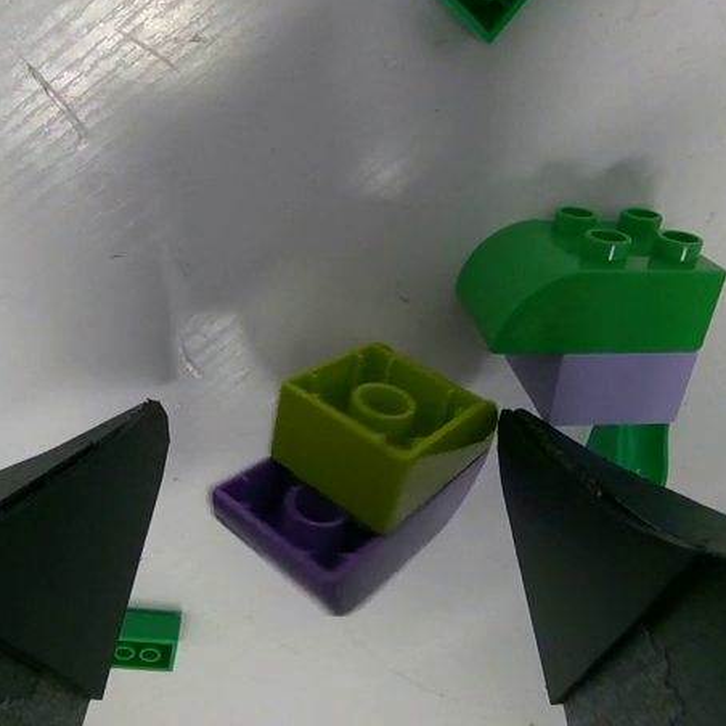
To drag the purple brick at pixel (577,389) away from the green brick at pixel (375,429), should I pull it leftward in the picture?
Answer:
no
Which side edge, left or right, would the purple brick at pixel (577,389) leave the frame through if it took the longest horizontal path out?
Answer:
left
